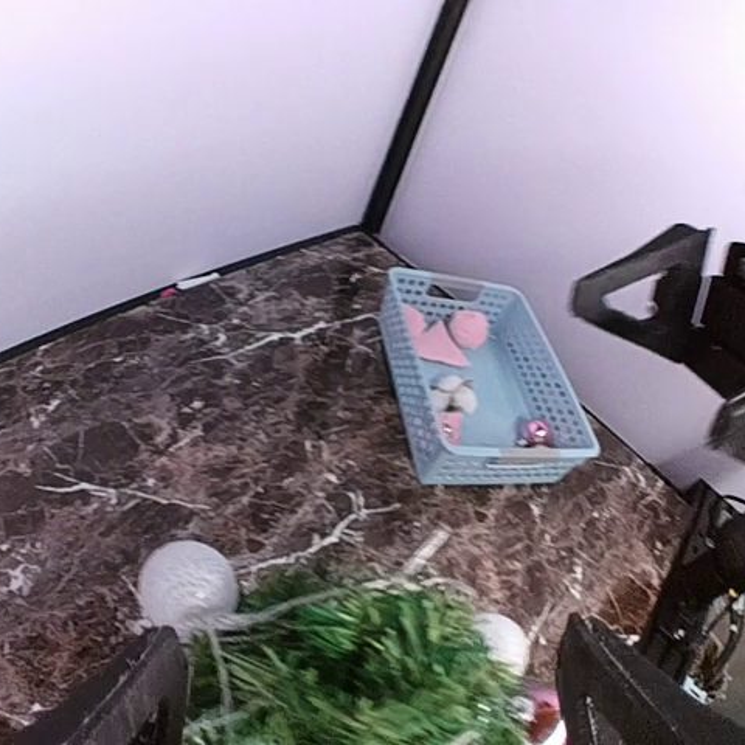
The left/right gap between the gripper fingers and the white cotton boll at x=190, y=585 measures 8 centimetres left.
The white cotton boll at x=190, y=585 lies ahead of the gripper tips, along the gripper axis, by 10 centimetres.
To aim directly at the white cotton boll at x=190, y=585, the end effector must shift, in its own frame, down.
